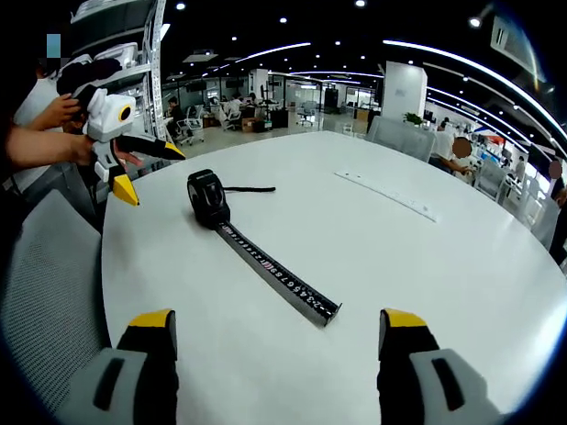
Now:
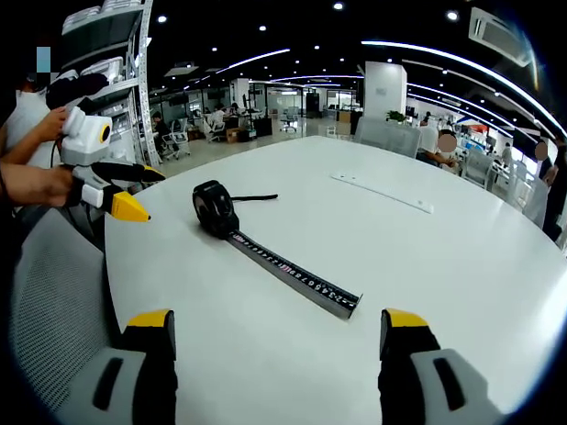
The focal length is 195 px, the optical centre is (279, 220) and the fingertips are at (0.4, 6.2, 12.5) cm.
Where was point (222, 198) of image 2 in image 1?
[213, 188]
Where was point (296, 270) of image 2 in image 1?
[278, 268]
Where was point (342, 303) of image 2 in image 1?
[319, 309]
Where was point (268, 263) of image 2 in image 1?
[251, 258]
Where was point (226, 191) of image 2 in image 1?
[218, 181]
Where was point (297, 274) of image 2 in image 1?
[278, 272]
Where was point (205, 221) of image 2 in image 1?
[197, 210]
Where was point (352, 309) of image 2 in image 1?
[329, 318]
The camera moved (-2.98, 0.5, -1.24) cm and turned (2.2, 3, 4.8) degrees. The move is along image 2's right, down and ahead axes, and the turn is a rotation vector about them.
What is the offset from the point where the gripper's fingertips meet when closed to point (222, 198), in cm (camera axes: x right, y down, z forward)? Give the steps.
Same point in image 1: (213, 188)
Lens distortion: too large to triangulate
Estimated depth ≈ 29.8 cm
Right of the camera ≈ -9.0 cm
Down from the camera ≈ -3.5 cm
From the fingertips = (right, down, depth) - fingertips = (-9.0, -3.5, 29.8) - (0.4, 6.2, 12.5) = (-9.4, -9.7, 17.3) cm
Between the fingers? no
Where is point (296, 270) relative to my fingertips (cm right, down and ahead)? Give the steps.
Same point in image 1: (278, 268)
Lens distortion: small
Corrected for the turn = (278, 268) rotated by (-2.2, -3, -4.8) degrees = (272, 276)
Disparity in x = 272 - 296 = -24 px
Pixels from centre = 272 - 279 = -7 px
Depth = (focal length · move right - pixels from centre · move ahead) / disparity = (195 · (-2.98) - (-7) · (-1.24)) / (-24) = (-581.1 - 8.68) / (-24) = -589.78 / (-24) = 24.6 cm
Right of the camera ≈ 2.3 cm
Down from the camera ≈ 6.4 cm
From the fingertips = (right, down, depth) - fingertips = (2.3, 6.4, 24.6) - (0.4, 6.2, 12.5) = (1.9, 0.2, 12.1) cm
Between the fingers? no
